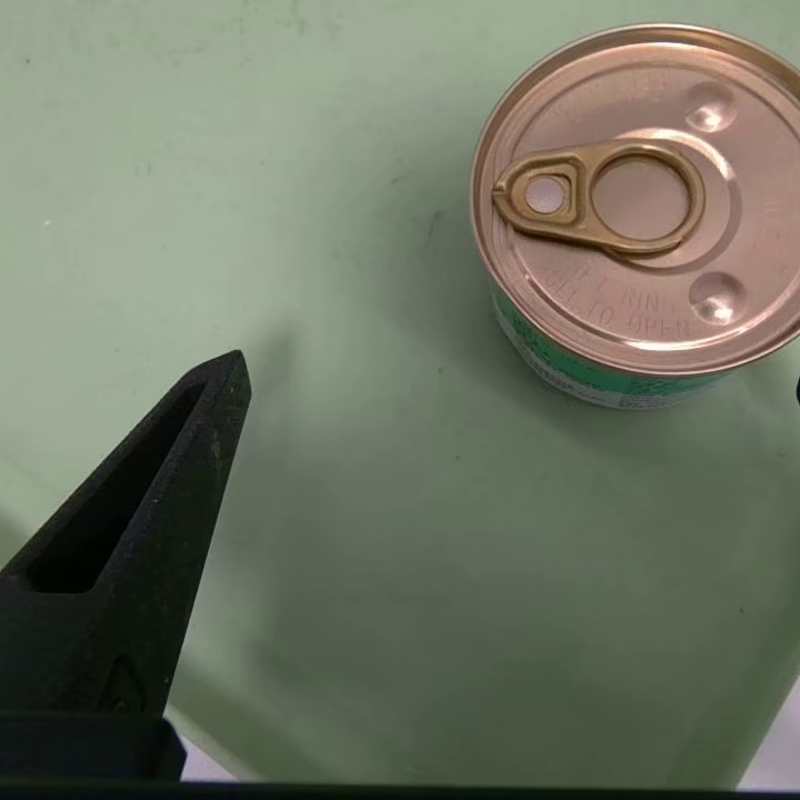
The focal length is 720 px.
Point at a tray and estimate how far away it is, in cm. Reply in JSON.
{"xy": [85, 192], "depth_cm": 17.2}
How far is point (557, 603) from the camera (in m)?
0.145
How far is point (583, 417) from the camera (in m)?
0.152
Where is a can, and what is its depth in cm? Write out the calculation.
Location: (668, 187)
Edges: (574, 42), (746, 363)
Size in the image = sqrt((746 - 574)**2 + (363 - 42)**2) = 364 px
Actual size ~ 6.5 cm
Depth = focal length * actual size / size in the image = 720 * 6.5 / 364 = 12.9 cm
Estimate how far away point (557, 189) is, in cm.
12.6
